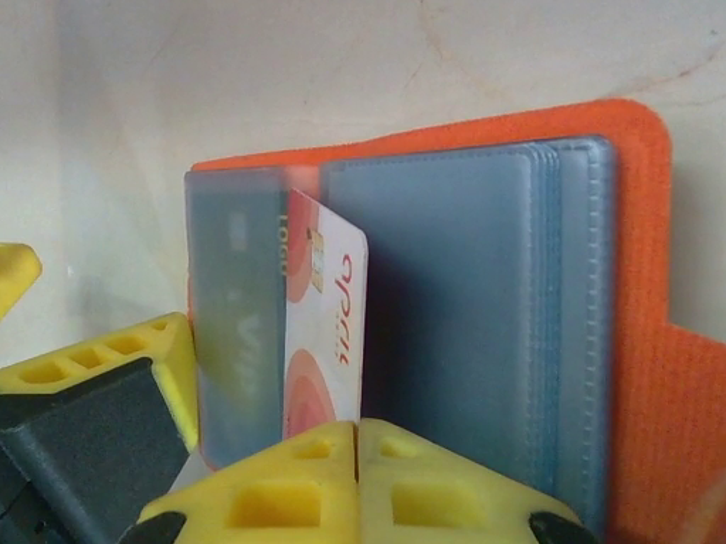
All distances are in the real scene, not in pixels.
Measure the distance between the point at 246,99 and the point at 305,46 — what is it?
2.9cm

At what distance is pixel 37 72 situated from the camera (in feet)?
0.962

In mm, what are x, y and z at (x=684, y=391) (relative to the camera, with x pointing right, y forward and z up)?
(44, 77, -16)

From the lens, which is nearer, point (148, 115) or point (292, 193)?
point (292, 193)

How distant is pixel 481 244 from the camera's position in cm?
8.8

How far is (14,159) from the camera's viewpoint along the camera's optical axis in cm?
33.5

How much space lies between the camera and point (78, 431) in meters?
0.127

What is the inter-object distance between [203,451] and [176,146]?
10.2 centimetres

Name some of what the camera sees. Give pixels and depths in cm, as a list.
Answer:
- pale credit card [326,292]: 10.4 cm
- card holder [638,339]: 8.0 cm

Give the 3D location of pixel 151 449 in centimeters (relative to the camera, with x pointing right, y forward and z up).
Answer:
(-5.6, 14.7, -4.7)

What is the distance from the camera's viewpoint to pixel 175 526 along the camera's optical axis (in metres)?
0.062

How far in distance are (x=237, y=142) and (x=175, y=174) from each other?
40 mm

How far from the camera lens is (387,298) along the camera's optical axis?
0.106 m

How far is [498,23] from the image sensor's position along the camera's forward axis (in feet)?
0.334

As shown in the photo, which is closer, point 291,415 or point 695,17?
point 695,17

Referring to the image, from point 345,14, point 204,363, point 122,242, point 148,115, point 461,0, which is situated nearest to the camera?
point 461,0

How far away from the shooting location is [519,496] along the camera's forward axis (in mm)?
69

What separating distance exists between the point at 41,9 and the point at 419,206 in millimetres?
284
